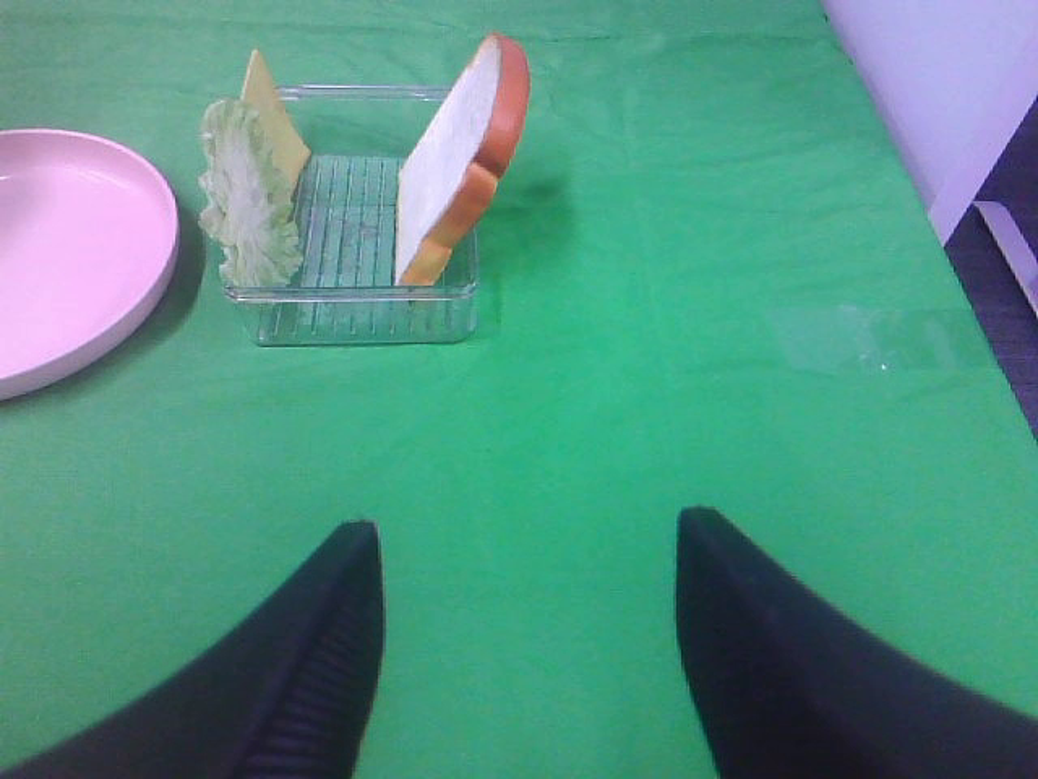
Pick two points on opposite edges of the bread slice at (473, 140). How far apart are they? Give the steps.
Actual size ~ 14.0 cm
Edges: (394, 267), (526, 58)
Apparent size = sqrt((526 - 394)**2 + (267 - 58)**2) = 247 px
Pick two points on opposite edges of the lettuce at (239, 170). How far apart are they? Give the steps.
Actual size ~ 9.8 cm
Edges: (228, 99), (258, 286)
Apparent size = sqrt((258 - 228)**2 + (286 - 99)**2) = 189 px
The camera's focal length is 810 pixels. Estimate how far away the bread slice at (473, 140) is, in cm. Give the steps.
Distance = focal length * actual size / apparent size = 810 * 14.0 / 247 = 45.9 cm
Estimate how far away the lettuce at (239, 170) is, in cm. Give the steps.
Distance = focal length * actual size / apparent size = 810 * 9.8 / 189 = 42.0 cm
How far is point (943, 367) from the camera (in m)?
0.472
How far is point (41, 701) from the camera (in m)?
0.328
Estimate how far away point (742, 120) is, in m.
0.623
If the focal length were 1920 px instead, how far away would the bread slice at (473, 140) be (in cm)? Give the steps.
Distance = focal length * actual size / apparent size = 1920 * 14.0 / 247 = 108.8 cm
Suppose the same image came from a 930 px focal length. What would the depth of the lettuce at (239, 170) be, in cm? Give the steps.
Distance = focal length * actual size / apparent size = 930 * 9.8 / 189 = 48.2 cm
